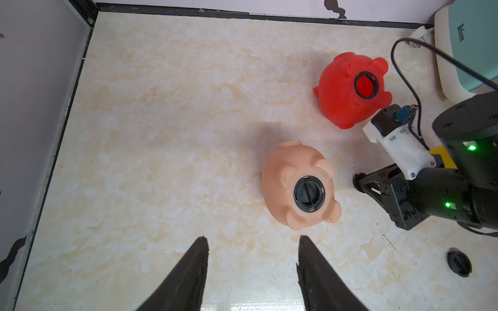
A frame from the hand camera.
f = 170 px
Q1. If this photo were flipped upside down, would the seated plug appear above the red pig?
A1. yes

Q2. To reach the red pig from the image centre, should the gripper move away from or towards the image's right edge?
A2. towards

